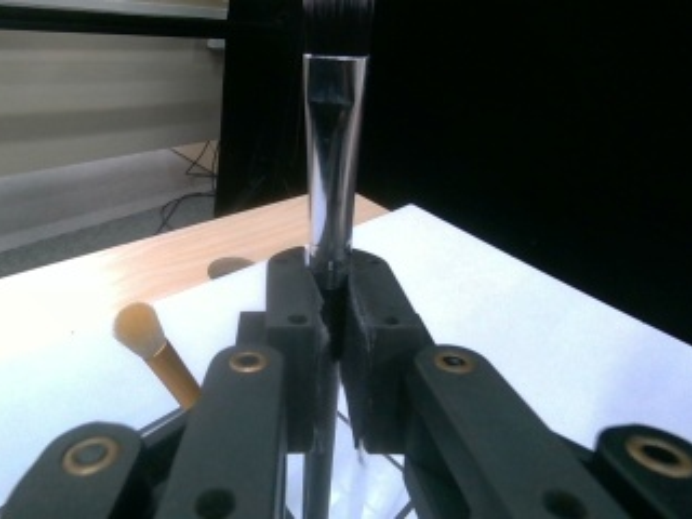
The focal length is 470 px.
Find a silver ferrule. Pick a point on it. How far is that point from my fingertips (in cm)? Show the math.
Where the fingertips would meet: at (319, 290), depth ≈ 11.4 cm
Silver ferrule: at (334, 72), depth ≈ 7.3 cm
Ahead = object depth − fingertip depth = 7.3 − 11.4 = -4.1 cm
Right of the fingertips ≈ -0.1 cm
Down from the fingertips ≈ -3.7 cm
Straight-line distance = √(ahead² + right² + down²) = √((-4.1)² + (-0.1)² + (-3.7)²) = 5.5 cm
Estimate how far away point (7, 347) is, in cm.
29.6
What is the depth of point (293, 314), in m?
0.080
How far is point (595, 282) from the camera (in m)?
0.953
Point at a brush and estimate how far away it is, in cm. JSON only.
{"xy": [137, 325], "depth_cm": 11.6}
